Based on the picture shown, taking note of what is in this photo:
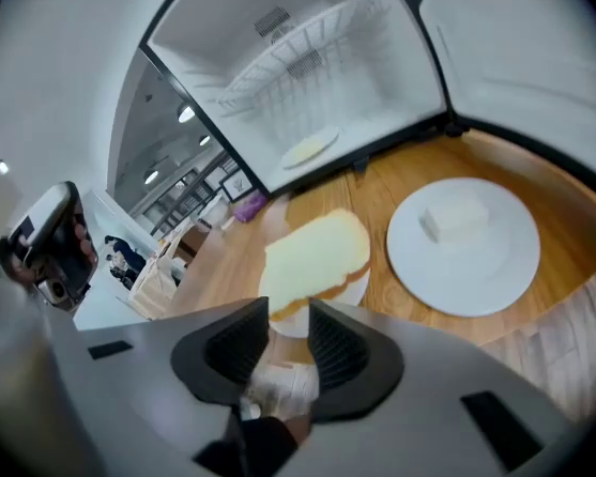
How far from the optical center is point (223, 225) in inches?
20.47

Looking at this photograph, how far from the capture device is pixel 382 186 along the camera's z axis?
0.769 ft

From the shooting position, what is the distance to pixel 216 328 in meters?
0.067

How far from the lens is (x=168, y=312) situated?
39.9cm

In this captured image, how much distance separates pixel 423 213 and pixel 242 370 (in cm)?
22.2

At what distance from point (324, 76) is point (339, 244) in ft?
1.427

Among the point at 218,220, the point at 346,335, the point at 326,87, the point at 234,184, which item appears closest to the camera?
the point at 346,335

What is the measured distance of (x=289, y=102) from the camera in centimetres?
35.8

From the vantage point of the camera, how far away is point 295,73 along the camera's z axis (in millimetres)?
297

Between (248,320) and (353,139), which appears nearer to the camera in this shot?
(248,320)

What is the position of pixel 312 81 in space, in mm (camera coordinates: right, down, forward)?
(44, -405, 311)

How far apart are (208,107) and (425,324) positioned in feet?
1.446

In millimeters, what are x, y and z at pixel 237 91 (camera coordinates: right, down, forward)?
(-128, -311, 251)

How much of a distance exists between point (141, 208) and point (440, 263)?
6178 millimetres

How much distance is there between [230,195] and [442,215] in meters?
0.704

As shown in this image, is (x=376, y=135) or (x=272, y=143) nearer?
(x=376, y=135)

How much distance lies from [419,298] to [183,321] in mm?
171

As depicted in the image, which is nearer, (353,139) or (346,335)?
(346,335)

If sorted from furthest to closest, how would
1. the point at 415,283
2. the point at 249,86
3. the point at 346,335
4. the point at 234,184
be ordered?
the point at 234,184, the point at 249,86, the point at 415,283, the point at 346,335

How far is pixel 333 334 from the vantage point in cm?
8.6

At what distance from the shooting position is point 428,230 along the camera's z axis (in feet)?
0.489

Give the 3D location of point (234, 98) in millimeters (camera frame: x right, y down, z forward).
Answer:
(-148, -327, 286)

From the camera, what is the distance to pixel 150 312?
1071 millimetres
